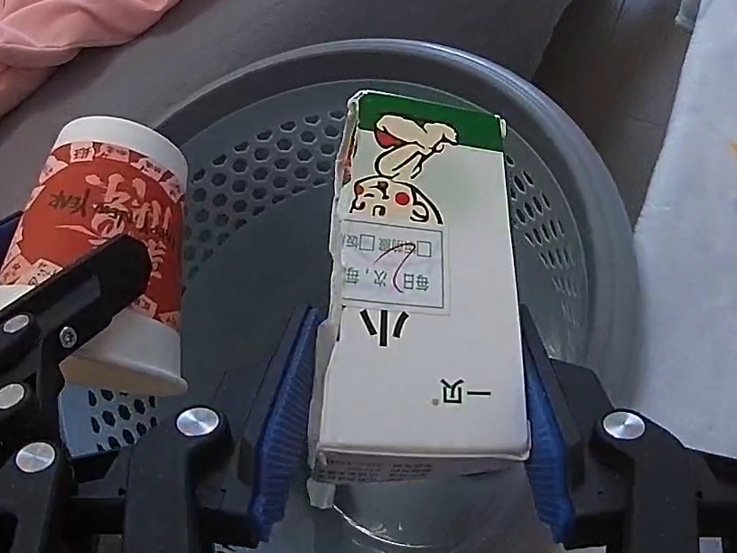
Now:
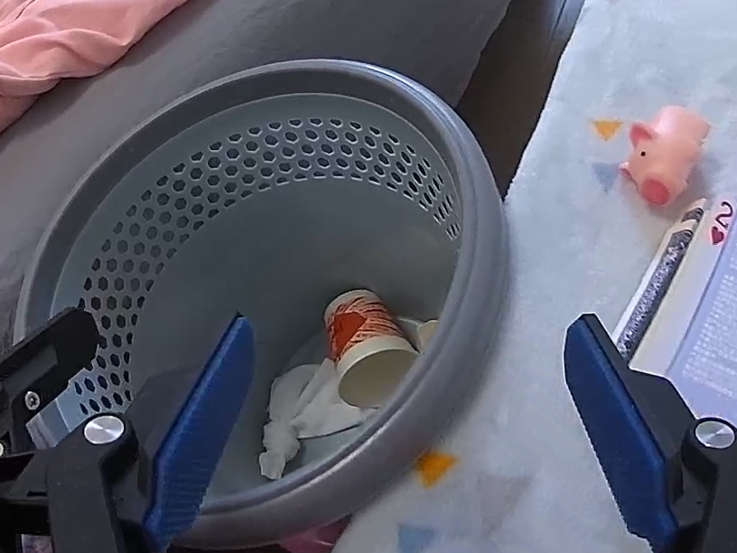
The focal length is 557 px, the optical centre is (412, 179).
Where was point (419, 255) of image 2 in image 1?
hidden
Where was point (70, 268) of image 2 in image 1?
hidden
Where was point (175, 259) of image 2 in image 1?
[212, 263]
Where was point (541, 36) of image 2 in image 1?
[607, 13]
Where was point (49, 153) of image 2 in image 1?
hidden
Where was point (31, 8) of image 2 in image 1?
out of view
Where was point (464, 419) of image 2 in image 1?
hidden
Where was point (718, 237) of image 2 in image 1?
out of view
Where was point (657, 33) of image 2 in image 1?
out of view
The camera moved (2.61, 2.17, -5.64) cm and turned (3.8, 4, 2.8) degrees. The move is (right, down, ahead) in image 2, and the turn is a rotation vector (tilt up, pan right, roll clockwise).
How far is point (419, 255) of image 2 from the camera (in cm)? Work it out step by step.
Match in image 1: hidden, so can't triangulate
Estimated depth: about 38.5 cm
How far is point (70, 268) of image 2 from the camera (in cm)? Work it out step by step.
Match in image 1: hidden, so can't triangulate
Estimated depth: about 28.6 cm
